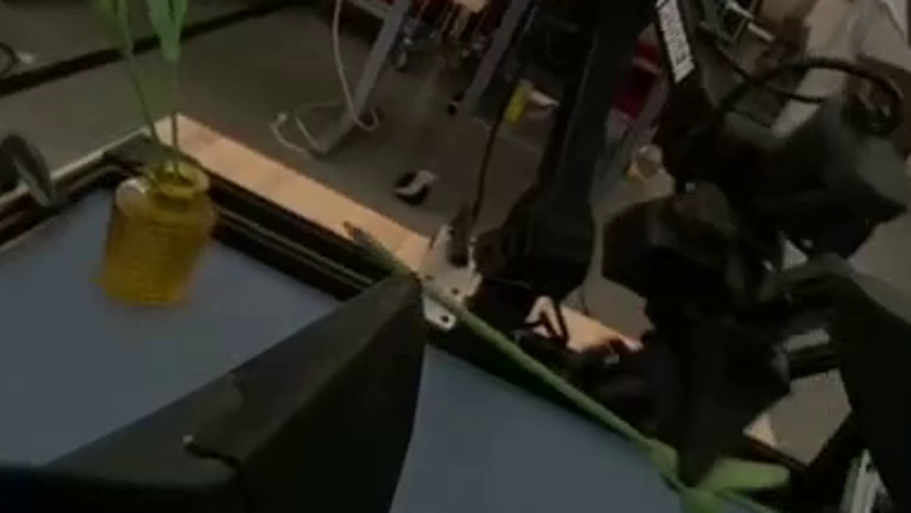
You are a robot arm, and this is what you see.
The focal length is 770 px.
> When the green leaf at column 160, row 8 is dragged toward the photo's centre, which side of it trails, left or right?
left
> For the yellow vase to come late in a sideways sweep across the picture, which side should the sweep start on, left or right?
right
